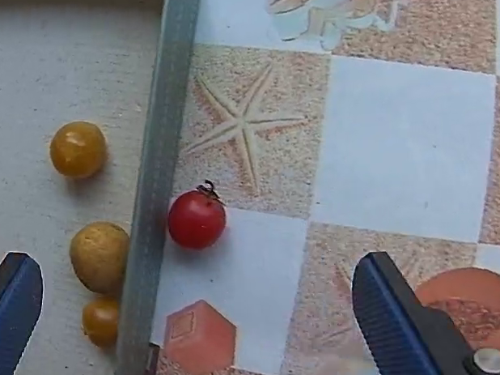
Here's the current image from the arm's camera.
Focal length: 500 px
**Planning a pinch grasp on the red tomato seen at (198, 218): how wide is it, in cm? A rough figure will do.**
My estimate is 2 cm.

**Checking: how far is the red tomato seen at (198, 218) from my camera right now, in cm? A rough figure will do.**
18 cm, roughly.

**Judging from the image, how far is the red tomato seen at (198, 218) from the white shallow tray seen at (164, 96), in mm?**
Somewhere around 45 mm.

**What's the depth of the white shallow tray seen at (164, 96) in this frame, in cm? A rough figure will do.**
18 cm from the camera.

